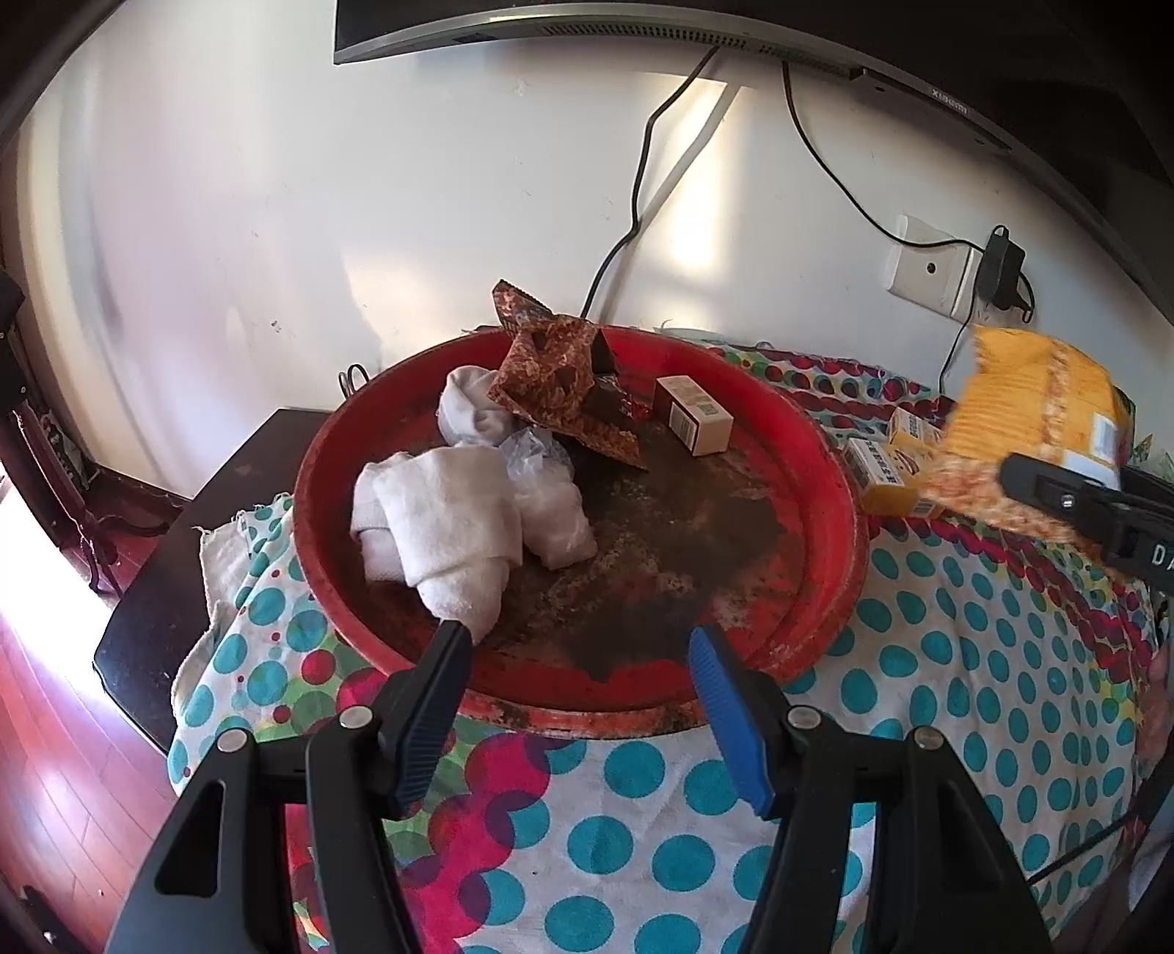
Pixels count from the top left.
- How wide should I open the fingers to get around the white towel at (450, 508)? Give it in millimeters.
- roughly 51 mm
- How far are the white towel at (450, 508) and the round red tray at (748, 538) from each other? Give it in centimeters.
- Roughly 16.8 cm.
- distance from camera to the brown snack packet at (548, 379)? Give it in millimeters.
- 228 mm, roughly.
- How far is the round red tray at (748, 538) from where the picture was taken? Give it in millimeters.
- The camera is 247 mm from the round red tray at (748, 538).
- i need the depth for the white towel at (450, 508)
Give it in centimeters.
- Roughly 16.8 cm from the viewpoint.
